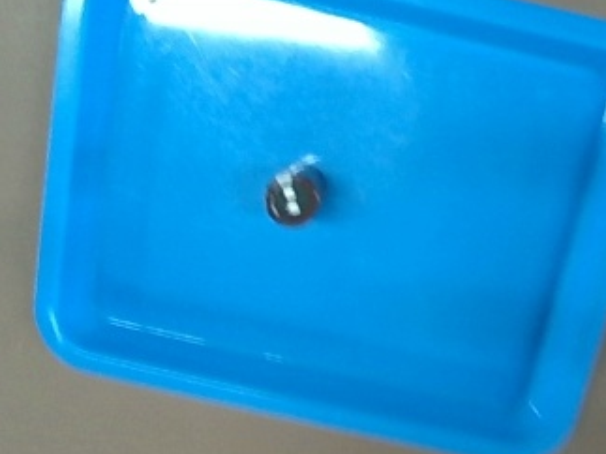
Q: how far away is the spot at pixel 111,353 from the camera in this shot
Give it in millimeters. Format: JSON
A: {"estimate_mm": 458}
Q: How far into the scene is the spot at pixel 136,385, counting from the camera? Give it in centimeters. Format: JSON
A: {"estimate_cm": 48.8}
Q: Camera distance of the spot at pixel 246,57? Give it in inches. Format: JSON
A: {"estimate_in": 17.0}
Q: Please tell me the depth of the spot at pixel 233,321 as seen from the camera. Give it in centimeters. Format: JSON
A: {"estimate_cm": 46.8}
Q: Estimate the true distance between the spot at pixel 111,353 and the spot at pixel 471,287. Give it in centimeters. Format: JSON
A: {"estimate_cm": 22.5}
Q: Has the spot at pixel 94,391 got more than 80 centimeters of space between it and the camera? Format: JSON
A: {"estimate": false}
